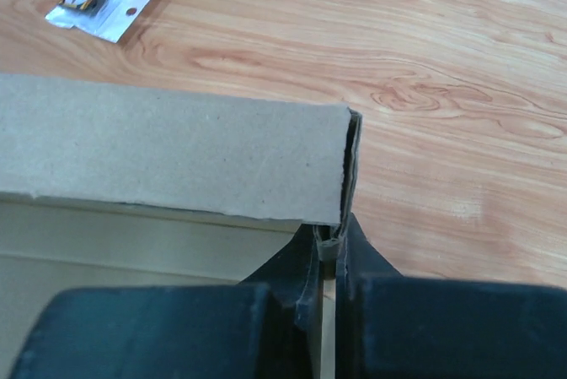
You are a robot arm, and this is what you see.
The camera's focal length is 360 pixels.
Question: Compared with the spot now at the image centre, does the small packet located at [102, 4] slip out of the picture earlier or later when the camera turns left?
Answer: later

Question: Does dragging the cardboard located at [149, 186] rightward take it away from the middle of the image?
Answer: no

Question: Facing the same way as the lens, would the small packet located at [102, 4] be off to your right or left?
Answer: left

